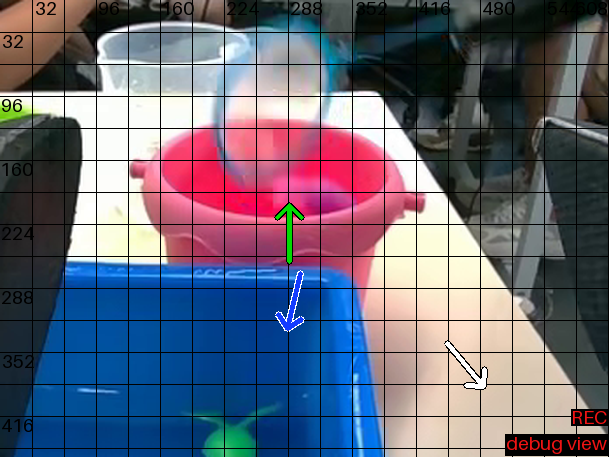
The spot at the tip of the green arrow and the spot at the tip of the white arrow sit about 12.7 cm from each other.
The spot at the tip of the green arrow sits 34.0 cm from the camera.
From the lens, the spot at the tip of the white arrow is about 34.0 cm away.
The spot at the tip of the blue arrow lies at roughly 26.5 cm from the camera.
